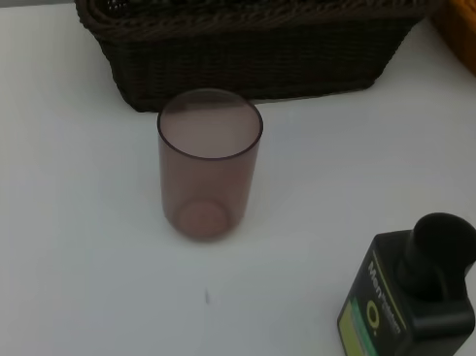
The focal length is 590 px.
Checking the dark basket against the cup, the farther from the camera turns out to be the dark basket.
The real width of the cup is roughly 6.1 centimeters.
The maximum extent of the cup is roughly 10.6 centimeters.
